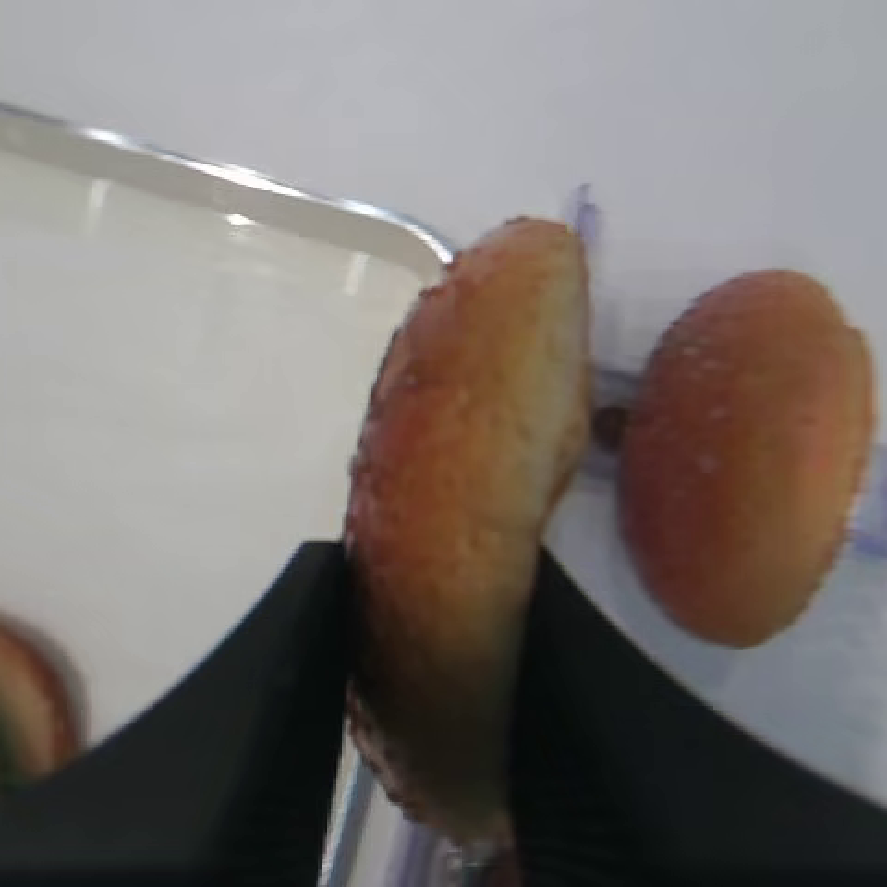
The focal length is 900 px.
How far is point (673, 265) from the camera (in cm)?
27.2
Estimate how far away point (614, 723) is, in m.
0.07
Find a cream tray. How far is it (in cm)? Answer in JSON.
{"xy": [106, 370], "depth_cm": 27.2}
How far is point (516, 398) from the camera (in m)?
0.10
